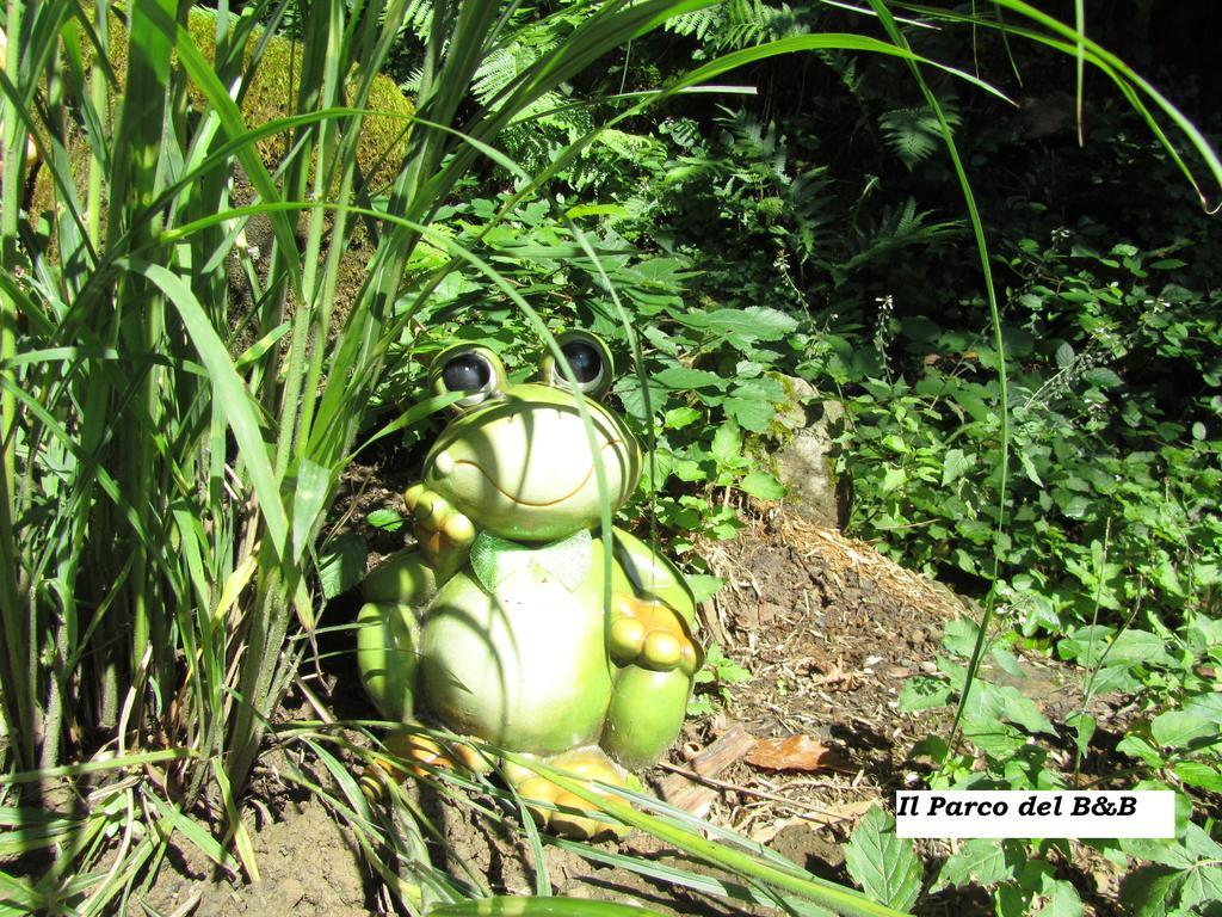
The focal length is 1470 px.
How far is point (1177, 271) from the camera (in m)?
1.896
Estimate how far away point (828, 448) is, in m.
1.417
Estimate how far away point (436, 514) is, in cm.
92.8
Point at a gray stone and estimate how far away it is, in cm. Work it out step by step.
Location: (812, 455)
Edges: (801, 379), (821, 524)
Span in pixels = √((821 − 801)² + (524 − 379)²) = 146 px
Actual span ≈ 14.0 cm
Depth = focal length × actual span / span in pixels = 1470 × 14.0 / 146 = 141.0 cm
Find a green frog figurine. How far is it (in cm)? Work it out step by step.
Location: (529, 588)
Edges: (486, 349), (555, 829)
Span in pixels = √((555 − 486)² + (829 − 349)²) = 485 px
Actual span ≈ 30.9 cm
Depth = focal length × actual span / span in pixels = 1470 × 30.9 / 485 = 93.7 cm
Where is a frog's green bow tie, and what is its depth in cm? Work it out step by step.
Location: (523, 555)
Edges: (470, 560), (591, 558)
Span in pixels = √((591 − 470)² + (560 − 558)²) = 121 px
Actual span ≈ 7.7 cm
Depth = focal length × actual span / span in pixels = 1470 × 7.7 / 121 = 93.5 cm
